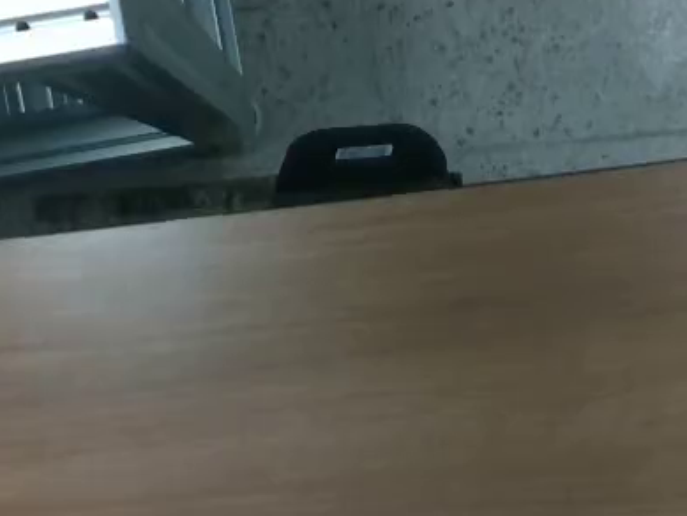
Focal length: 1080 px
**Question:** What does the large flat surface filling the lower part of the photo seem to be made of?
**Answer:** Wood or wood-effect laminate

**Question:** depth of the spot at pixel x=145, y=244
Answer in inches. No need to be exact.
**Answer:** 21 in

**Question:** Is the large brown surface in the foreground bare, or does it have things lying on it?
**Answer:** Bare

**Question:** nearer the camera? the spot at pixel x=347, y=479 or the spot at pixel x=361, y=163
**Answer:** the spot at pixel x=347, y=479

**Question:** What depth would a depth sensor at the camera report for the spot at pixel x=424, y=423 in inches? No need to be exact.
**Answer:** 21 in

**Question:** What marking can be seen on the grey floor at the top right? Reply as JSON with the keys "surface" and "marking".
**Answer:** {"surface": "grey floor", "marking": "scattered dark spots"}

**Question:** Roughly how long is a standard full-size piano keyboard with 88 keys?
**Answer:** A standard 88-key piano keyboard is about 1.2 metres long.

**Question:** What's the 3D distance the spot at pixel x=361, y=163 to the spot at pixel x=347, y=479 in inches? No need to be exact.
**Answer:** 14 in

